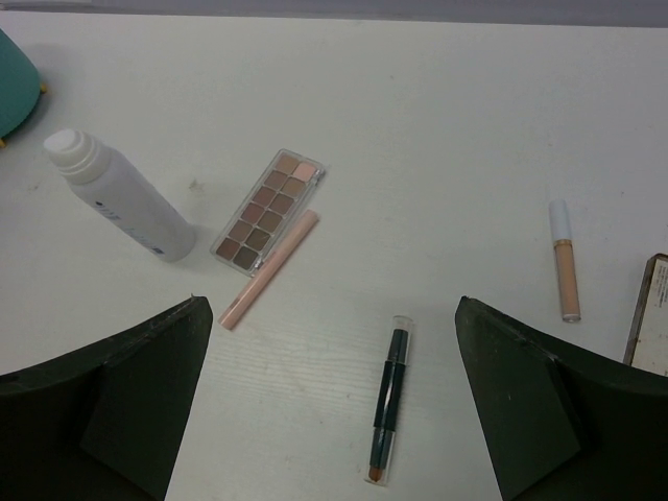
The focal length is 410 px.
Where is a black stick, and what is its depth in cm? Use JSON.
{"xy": [389, 402], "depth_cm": 30.3}
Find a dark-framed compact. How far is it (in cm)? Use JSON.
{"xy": [651, 328], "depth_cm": 29.9}
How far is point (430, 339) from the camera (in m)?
0.327
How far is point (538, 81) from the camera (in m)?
0.417
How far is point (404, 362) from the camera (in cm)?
31.8
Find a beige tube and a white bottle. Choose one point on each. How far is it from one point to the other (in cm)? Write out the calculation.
Beige tube: pixel (565, 261), depth ≈ 32.8 cm
White bottle: pixel (121, 199), depth ≈ 30.0 cm
Difference across the image ≈ 34.5 cm
Depth difference = 32.8 − 30.0 = 2.8 cm
Total distance = √(difference across the image² + depth difference²) = √(34.5² + 2.8²) = 34.6 cm
